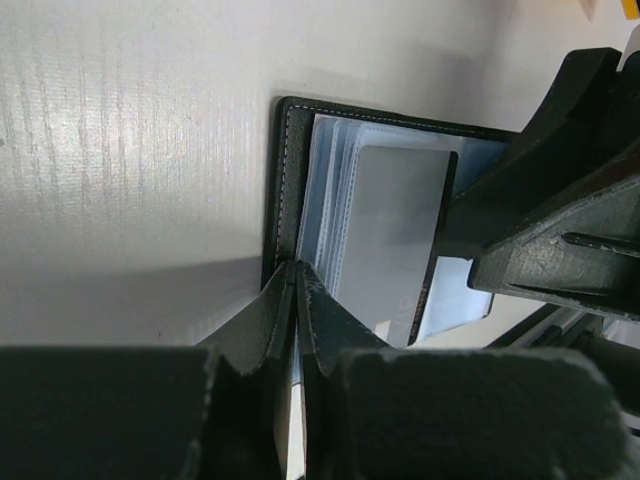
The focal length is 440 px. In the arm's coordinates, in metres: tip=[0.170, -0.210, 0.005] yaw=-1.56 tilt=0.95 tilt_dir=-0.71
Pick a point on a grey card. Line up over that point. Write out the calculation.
Grey card: pixel (391, 234)
Where the gripper would land: (293, 270)
Offset right in the image ≈ 0.036 m
Offset up in the image ≈ 0.009 m
Image right, in the arm's axes = (cos(yaw), sin(yaw)) = (cos(-1.56), sin(-1.56)) = (0.011, -1.000)
Image up, in the arm's axes = (-sin(yaw), cos(yaw)) = (1.000, 0.011)
Move = offset right × image right + offset up × image up = 0.036 × (0.011, -1.000) + 0.009 × (1.000, 0.011) = (0.009, -0.036) m
Goal = tip + move = (0.170, -0.210) + (0.009, -0.036) = (0.179, -0.246) m
Distance to move = √(0.009² + (-0.036)²) = 0.037 m
Lined up to begin with (within 0.02 m)? 0.037 ≥ 0.02, so no
